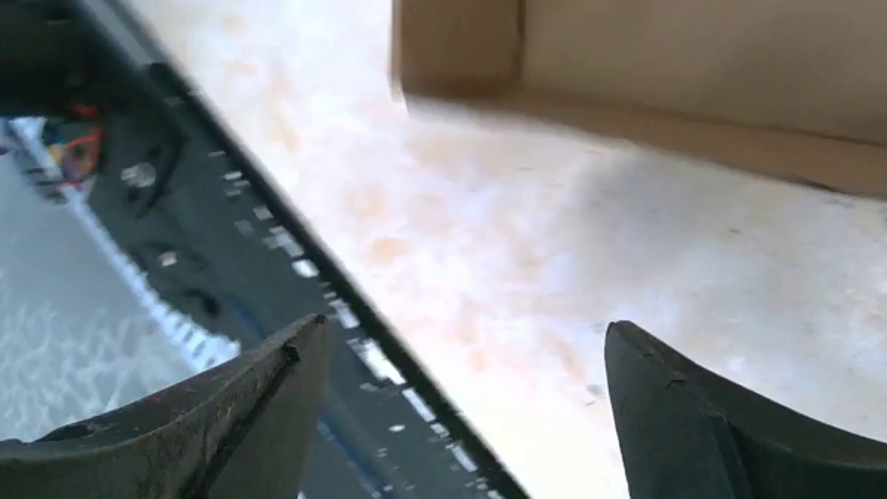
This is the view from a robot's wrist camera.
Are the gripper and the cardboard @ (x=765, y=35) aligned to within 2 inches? no
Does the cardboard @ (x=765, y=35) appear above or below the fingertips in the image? above
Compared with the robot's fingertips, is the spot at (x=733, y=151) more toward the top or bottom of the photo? top
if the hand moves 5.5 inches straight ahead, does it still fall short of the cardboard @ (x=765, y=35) no
